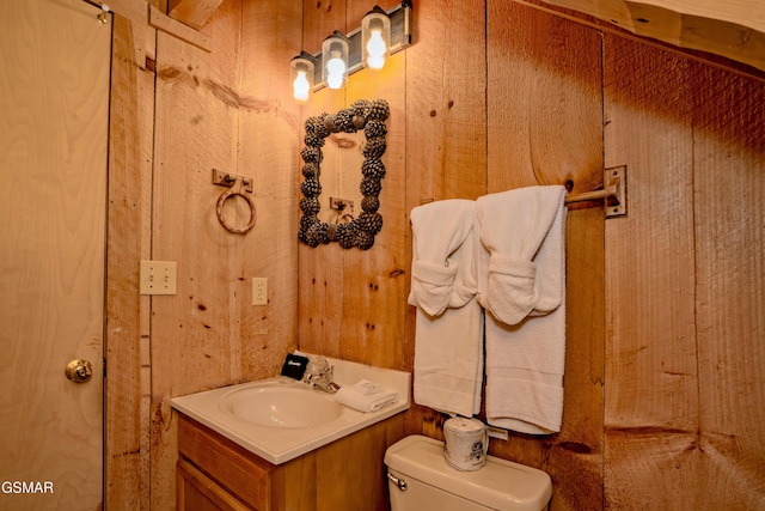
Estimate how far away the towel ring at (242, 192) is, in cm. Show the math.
Endpoints: (236, 175), (236, 234)
Actual span ≈ 23.3 cm
Span in pixels = 234 − 175 = 59 px
Focal length ≈ 370 px
Depth = focal length × actual span ÷ span in pixels = 370 × 23.3 ÷ 59 = 146.1 cm
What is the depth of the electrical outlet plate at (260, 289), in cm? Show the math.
Endpoints: (259, 277), (259, 305)
Actual span ≈ 11.8 cm
Span in pixels = 305 − 277 = 28 px
Depth = focal length × actual span ÷ span in pixels = 370 × 11.8 ÷ 28 = 155.9 cm
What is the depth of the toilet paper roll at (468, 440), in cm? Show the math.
Endpoints: (465, 417), (465, 471)
Actual span ≈ 14.1 cm
Span in pixels = 471 − 417 = 54 px
Depth = focal length × actual span ÷ span in pixels = 370 × 14.1 ÷ 54 = 96.6 cm
